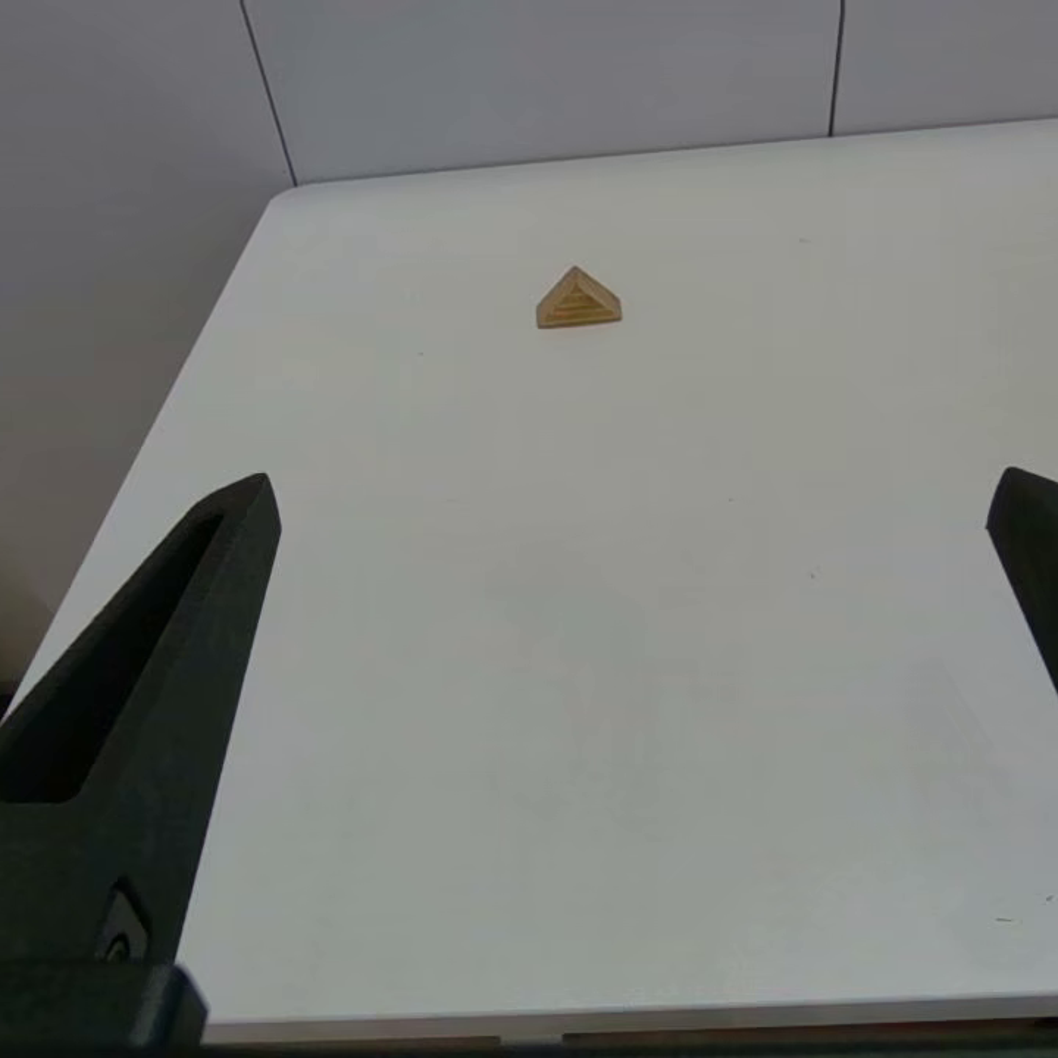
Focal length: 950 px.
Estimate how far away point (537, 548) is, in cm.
40.9
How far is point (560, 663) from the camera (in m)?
0.36
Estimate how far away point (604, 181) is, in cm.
66.5
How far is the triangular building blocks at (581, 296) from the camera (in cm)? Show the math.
True size ~ 4.0 cm
Edges: (541, 300), (613, 293)
Size in pixels = sqrt((613 - 541)**2 + (300 - 293)**2) = 72 px
Distance from the camera = focal length * true size / size in pixels = 950 * 4.0 / 72 = 52.8 cm
